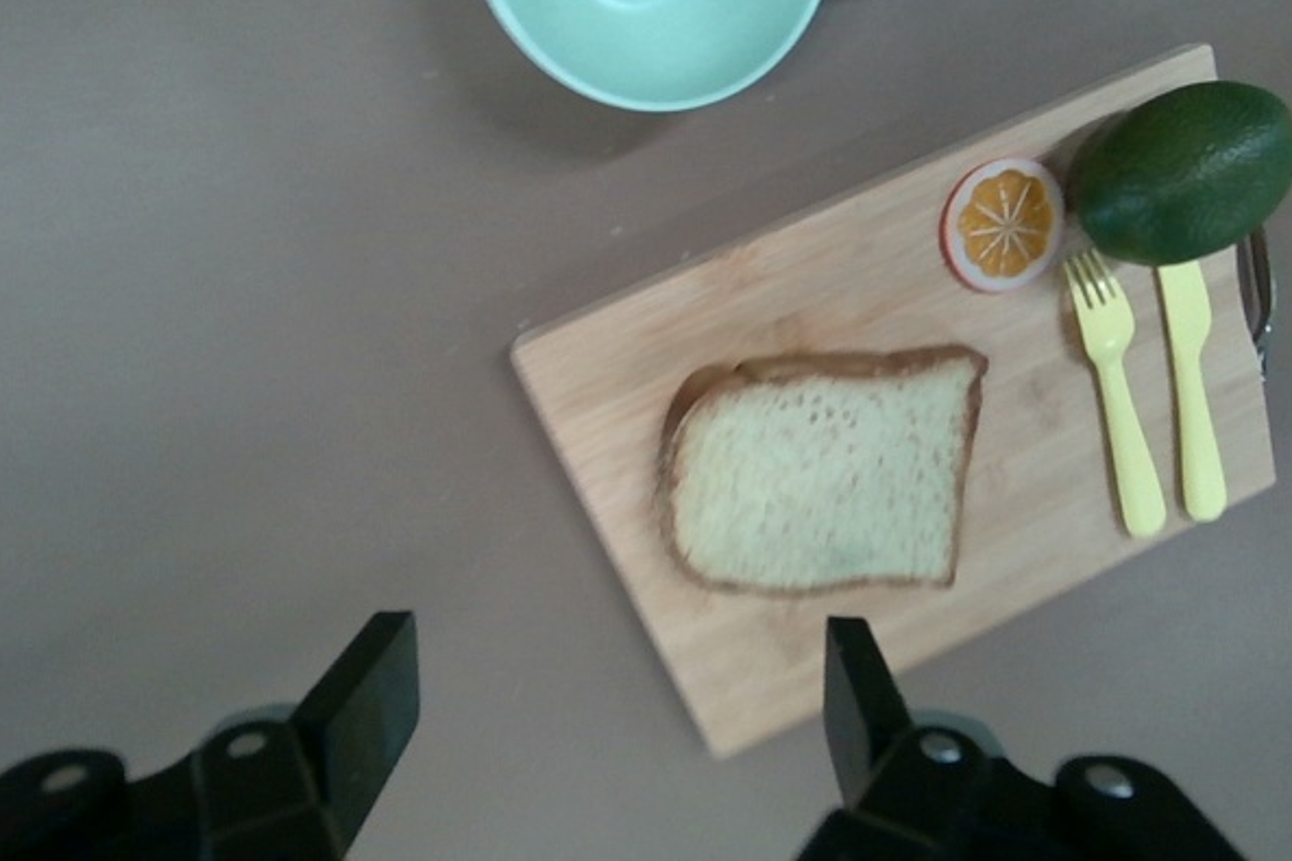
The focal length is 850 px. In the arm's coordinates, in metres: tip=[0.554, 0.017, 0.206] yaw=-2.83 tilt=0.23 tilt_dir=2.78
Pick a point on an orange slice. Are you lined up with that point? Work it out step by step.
Orange slice: at (1005, 216)
Going straight down, the gripper lands at: (565, 369)
Gap right in the picture ≈ 0.189 m
Gap up in the picture ≈ 0.057 m
Picture right, in the arm's axes = (cos(yaw), sin(yaw)) = (cos(-2.83), sin(-2.83)) = (-0.952, -0.307)
Picture up, in the arm's axes = (-sin(yaw), cos(yaw)) = (0.307, -0.952)
Move = gap right × picture right + gap up × picture up = 0.189 × (-0.952, -0.307) + 0.057 × (0.307, -0.952) = (-0.162, -0.112) m
New position = tip + move = (0.554, 0.017) + (-0.162, -0.112) = (0.392, -0.095) m
Distance to move = √((-0.162)² + (-0.112)²) = 0.197 m
Lined up (within 0.02 m)? 0.197 ≥ 0.02, so no
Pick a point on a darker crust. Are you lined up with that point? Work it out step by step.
Darker crust: at (713, 380)
Going straight down, the gripper lands at: (565, 369)
Gap right in the picture ≈ 0.061 m
Gap up in the picture ≈ -0.008 m
Picture right, in the arm's axes = (cos(yaw), sin(yaw)) = (cos(-2.83), sin(-2.83)) = (-0.952, -0.307)
Picture up, in the arm's axes = (-sin(yaw), cos(yaw)) = (0.307, -0.952)
Move = gap right × picture right + gap up × picture up = 0.061 × (-0.952, -0.307) + (-0.008) × (0.307, -0.952) = (-0.061, -0.011) m
New position = tip + move = (0.554, 0.017) + (-0.061, -0.011) = (0.493, 0.006) m
Distance to move = √((-0.061)² + (-0.011)²) = 0.062 m
Lined up (within 0.02 m)? 0.062 ≥ 0.02, so no
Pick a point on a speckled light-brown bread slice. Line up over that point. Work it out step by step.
Speckled light-brown bread slice: at (811, 467)
Going straight down, the gripper lands at: (565, 369)
Gap right in the picture ≈ 0.102 m
Gap up in the picture ≈ -0.049 m
Picture right, in the arm's axes = (cos(yaw), sin(yaw)) = (cos(-2.83), sin(-2.83)) = (-0.952, -0.307)
Picture up, in the arm's axes = (-sin(yaw), cos(yaw)) = (0.307, -0.952)
Move = gap right × picture right + gap up × picture up = 0.102 × (-0.952, -0.307) + (-0.049) × (0.307, -0.952) = (-0.112, 0.015) m
New position = tip + move = (0.554, 0.017) + (-0.112, 0.015) = (0.442, 0.032) m
Distance to move = √((-0.112)² + 0.015²) = 0.113 m
Lined up before the move (within 0.02 m)? 0.113 ≥ 0.02, so no
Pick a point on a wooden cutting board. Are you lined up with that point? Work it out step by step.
Wooden cutting board: at (848, 273)
Going straight down, the gripper lands at: (565, 369)
Gap right in the picture ≈ 0.121 m
Gap up in the picture ≈ 0.033 m
Picture right, in the arm's axes = (cos(yaw), sin(yaw)) = (cos(-2.83), sin(-2.83)) = (-0.952, -0.307)
Picture up, in the arm's axes = (-sin(yaw), cos(yaw)) = (0.307, -0.952)
Move = gap right × picture right + gap up × picture up = 0.121 × (-0.952, -0.307) + 0.033 × (0.307, -0.952) = (-0.105, -0.069) m
New position = tip + move = (0.554, 0.017) + (-0.105, -0.069) = (0.449, -0.052) m
Distance to move = √((-0.105)² + (-0.069)²) = 0.126 m
Lined up (within 0.02 m)? 0.126 ≥ 0.02, so no
